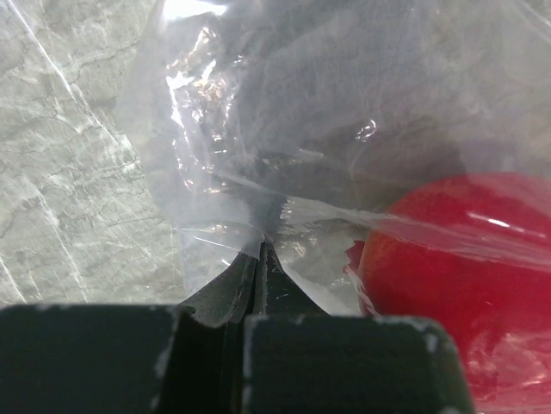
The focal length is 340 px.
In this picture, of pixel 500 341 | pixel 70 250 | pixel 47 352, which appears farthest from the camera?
pixel 70 250

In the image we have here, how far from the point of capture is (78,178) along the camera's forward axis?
0.135 metres

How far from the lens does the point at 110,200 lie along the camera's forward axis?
5.59 inches

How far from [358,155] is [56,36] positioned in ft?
0.340

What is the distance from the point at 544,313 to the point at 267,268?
0.242 feet

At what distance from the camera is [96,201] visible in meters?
0.143

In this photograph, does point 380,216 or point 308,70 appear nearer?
point 308,70

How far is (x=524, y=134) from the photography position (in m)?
0.113

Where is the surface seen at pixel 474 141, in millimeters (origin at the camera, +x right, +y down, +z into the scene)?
(70, -24, 116)

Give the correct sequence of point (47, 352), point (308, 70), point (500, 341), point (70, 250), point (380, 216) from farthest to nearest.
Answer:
point (70, 250), point (380, 216), point (308, 70), point (500, 341), point (47, 352)

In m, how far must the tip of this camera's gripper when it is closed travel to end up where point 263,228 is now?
0.010

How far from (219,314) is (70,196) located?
0.105m

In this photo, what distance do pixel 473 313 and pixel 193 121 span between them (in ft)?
0.334

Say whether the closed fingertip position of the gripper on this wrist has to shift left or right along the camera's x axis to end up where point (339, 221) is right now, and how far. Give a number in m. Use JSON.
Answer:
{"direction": "right", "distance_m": 0.034}

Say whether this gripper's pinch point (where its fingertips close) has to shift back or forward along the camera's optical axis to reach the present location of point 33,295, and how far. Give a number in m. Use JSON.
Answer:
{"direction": "forward", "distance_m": 0.043}

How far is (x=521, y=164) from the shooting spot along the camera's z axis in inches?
4.76

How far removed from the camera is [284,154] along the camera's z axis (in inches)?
4.85

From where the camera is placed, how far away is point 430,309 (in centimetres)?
9.0

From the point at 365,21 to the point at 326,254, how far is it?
0.321ft

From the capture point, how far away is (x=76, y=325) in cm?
3.3

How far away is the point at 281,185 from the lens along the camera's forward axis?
13.2 centimetres

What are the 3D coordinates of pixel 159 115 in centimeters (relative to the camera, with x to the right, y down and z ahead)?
(-3.9, -3.2, 11.5)

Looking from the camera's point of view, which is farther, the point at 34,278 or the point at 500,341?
the point at 34,278

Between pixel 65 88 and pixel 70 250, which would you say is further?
pixel 70 250

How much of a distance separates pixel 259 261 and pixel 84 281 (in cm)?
11.8

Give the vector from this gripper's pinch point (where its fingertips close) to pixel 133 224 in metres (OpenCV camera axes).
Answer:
(-0.057, -0.011, 0.001)

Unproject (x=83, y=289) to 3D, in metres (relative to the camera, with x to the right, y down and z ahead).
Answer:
(-0.106, 0.044, 0.185)
